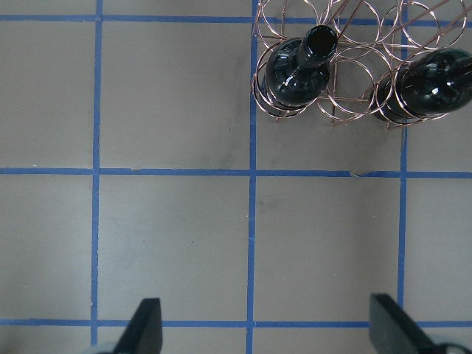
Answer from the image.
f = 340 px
what depth is the basket at [353, 96] at
(in inches)
Answer:
21.0
Shift the hand to face the basket at [353, 96]: how much over and up or down, in inches? Positive means right and up.
Answer:
[6.6, 5.9]
